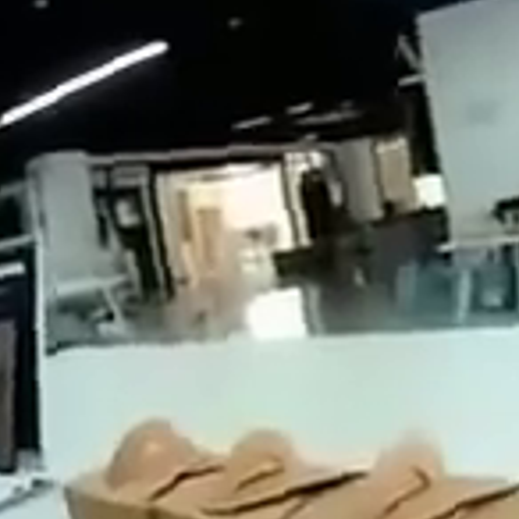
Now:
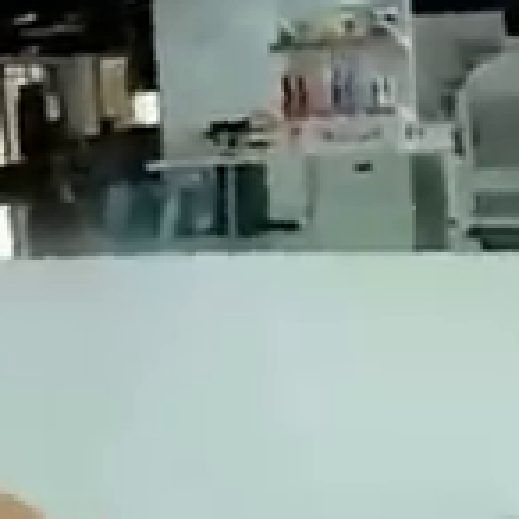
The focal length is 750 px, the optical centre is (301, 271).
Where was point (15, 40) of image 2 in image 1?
[293, 129]
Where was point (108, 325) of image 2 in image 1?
[428, 382]
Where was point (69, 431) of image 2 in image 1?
hidden
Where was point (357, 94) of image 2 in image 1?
out of view
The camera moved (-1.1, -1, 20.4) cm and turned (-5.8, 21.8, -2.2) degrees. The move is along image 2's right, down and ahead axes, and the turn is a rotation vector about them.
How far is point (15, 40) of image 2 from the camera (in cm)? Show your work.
Match in image 1: (293, 129)
Lens distortion: too large to triangulate
Estimated depth ≈ 478.6 cm
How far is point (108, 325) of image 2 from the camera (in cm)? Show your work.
Match in image 1: (428, 382)
Lens distortion: too large to triangulate
Estimated depth ≈ 71.4 cm
